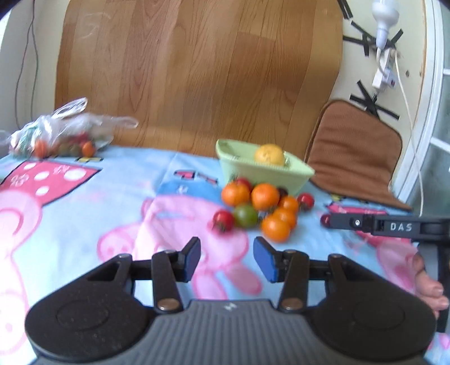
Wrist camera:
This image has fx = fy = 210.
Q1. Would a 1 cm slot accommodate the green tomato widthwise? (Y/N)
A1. N.

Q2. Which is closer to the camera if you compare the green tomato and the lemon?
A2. The green tomato.

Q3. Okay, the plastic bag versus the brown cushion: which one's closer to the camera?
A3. The plastic bag.

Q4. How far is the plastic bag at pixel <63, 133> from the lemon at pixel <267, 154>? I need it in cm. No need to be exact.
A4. 43 cm.

